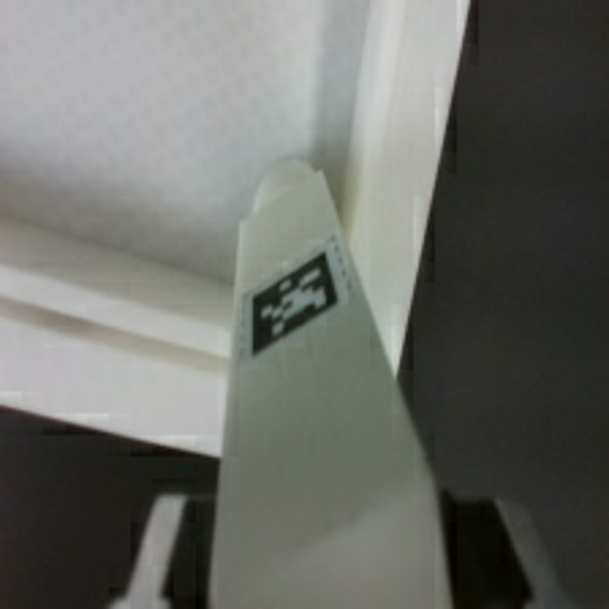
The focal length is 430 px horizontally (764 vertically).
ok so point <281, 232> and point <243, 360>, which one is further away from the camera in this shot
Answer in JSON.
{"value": "point <281, 232>"}
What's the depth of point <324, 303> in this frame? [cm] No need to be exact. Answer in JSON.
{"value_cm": 10}
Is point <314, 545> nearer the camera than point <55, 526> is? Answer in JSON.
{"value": true}
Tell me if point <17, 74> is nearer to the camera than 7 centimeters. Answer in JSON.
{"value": false}
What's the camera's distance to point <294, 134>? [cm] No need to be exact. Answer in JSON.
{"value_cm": 17}
